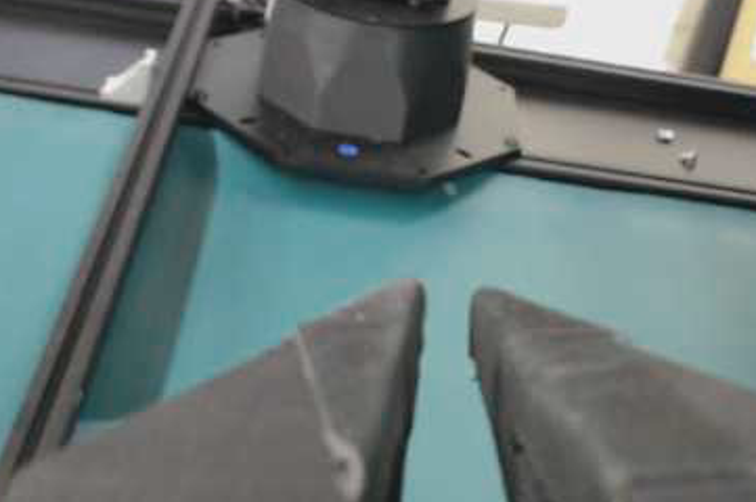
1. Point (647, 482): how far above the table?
33.6 cm
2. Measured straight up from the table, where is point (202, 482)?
33.2 cm
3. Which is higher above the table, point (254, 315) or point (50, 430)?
point (50, 430)
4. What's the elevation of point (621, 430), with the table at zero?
33.3 cm
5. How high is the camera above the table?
38.1 cm
